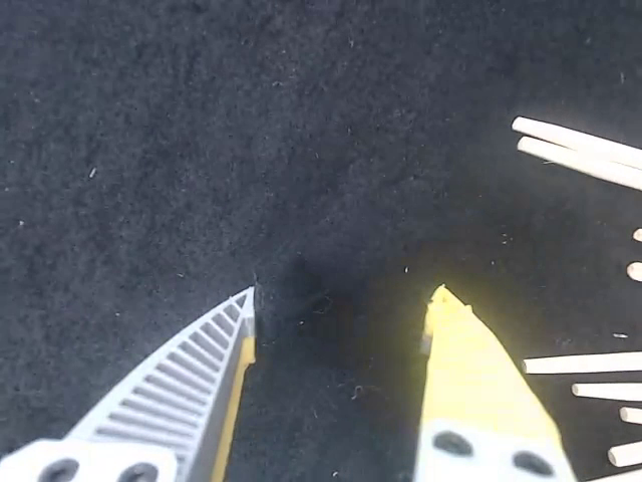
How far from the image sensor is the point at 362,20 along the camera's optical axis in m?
0.13

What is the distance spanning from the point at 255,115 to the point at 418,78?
0.05m

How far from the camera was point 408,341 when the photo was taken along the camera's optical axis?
141 millimetres

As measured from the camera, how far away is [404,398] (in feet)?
0.47

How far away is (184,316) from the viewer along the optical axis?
138 millimetres

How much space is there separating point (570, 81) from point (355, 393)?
114 millimetres

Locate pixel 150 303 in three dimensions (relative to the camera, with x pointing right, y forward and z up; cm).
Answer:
(-4.8, 13.8, -2.1)

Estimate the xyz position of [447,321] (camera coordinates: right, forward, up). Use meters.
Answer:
(0.034, 0.111, -0.021)

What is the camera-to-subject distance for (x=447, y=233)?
138mm

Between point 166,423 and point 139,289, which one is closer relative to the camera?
point 166,423

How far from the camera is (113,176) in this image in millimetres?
134

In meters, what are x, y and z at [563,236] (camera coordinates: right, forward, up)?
(0.077, 0.140, 0.000)

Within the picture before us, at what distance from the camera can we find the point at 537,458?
0.07m

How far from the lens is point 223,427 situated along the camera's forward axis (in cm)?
9.3

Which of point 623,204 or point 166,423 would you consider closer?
point 166,423

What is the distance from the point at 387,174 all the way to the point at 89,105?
89mm

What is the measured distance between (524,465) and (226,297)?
0.09 metres

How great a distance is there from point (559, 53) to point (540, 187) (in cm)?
4.0

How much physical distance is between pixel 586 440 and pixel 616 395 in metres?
0.02

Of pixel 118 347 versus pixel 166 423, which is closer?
pixel 166 423

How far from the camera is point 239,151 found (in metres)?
0.13
